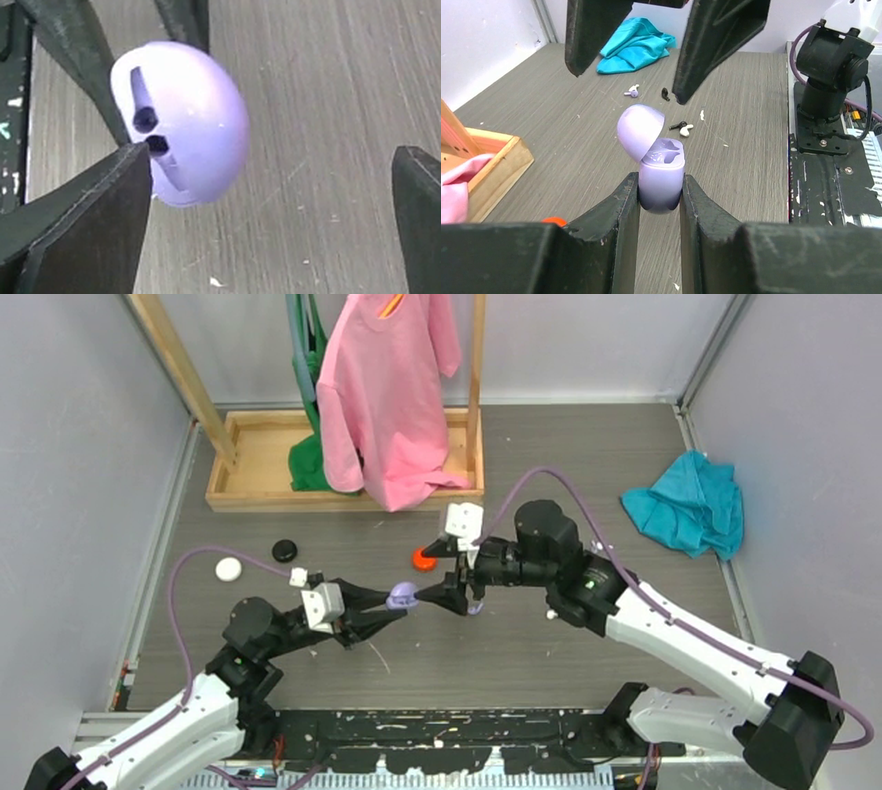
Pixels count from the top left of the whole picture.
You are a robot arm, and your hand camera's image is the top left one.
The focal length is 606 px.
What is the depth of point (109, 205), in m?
0.115
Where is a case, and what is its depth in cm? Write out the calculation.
Position in the image: (180, 122)
Opposite edges: (155, 42), (219, 197)
Size in the image = sqrt((219 - 155)^2 + (197 - 42)^2) = 168 px
Real size: about 4.9 cm
Distance = focal length * real size / size in the image = 606 * 4.9 / 168 = 17.7 cm
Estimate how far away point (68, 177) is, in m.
0.389
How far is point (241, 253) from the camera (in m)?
0.375
